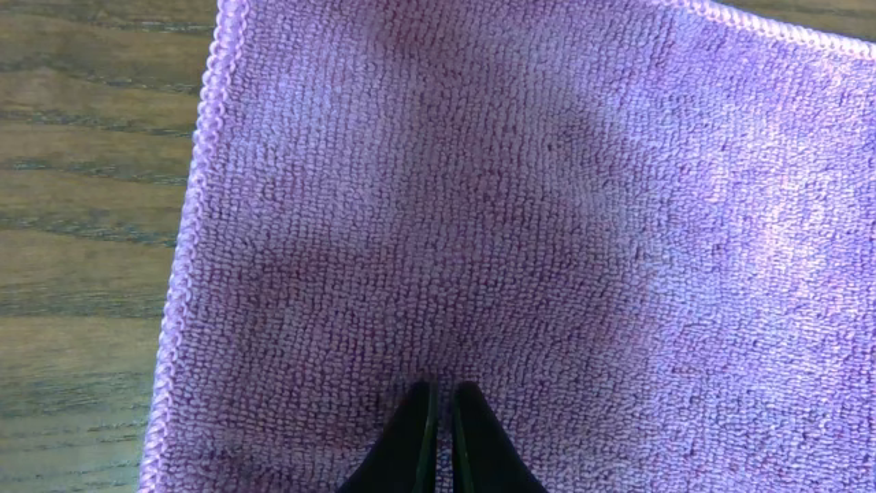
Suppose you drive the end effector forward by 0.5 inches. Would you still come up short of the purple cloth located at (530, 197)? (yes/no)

yes

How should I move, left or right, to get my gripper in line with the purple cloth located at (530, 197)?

right

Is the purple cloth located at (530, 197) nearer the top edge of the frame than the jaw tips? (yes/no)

yes

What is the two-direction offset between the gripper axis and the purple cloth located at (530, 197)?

right: 0.8 inches, up: 1.5 inches

